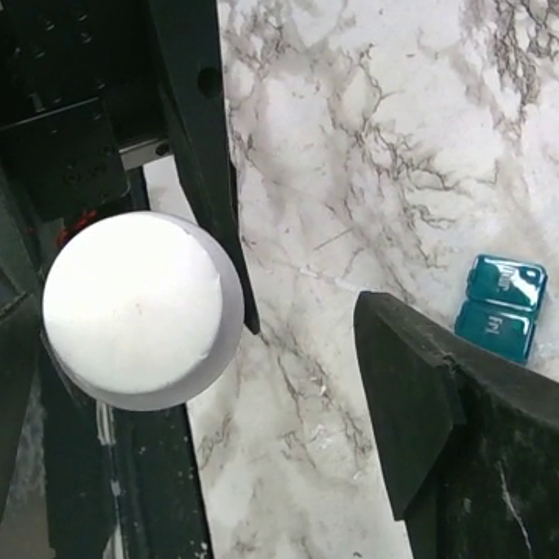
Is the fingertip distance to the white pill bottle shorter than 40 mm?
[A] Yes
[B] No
[A] Yes

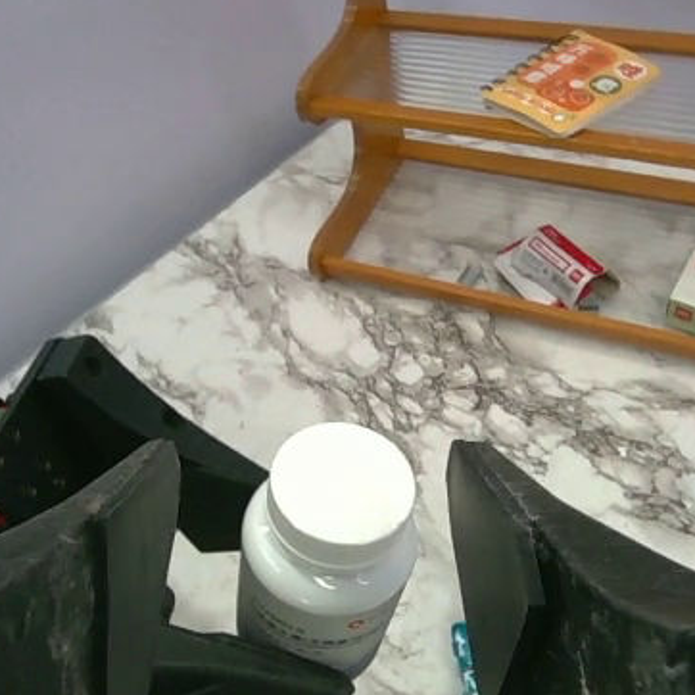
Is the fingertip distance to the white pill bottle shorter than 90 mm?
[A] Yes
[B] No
[A] Yes

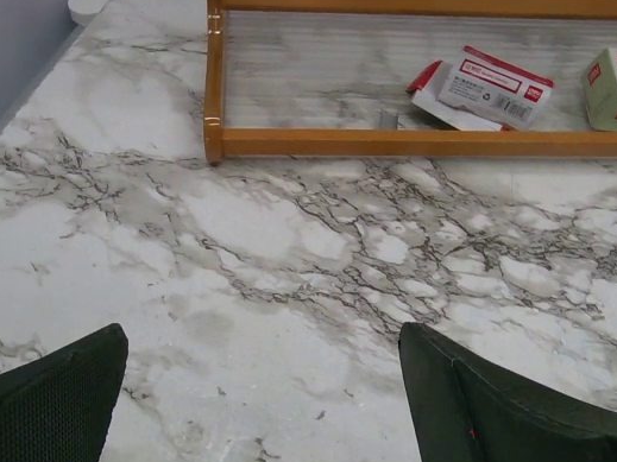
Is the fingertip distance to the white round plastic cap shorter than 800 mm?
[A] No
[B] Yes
[B] Yes

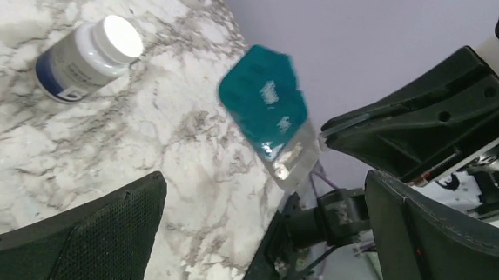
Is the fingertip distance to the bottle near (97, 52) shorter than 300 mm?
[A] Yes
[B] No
[A] Yes

